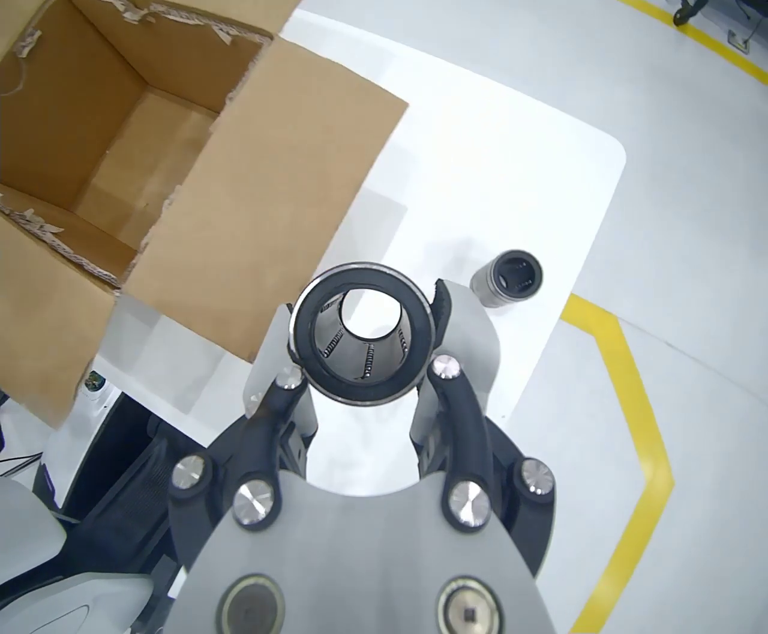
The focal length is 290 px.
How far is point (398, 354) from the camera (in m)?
0.10
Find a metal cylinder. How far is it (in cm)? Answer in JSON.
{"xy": [510, 278], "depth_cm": 31.7}
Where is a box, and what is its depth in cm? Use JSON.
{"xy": [185, 161], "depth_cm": 37.6}
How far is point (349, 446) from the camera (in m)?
0.33
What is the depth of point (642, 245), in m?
0.93
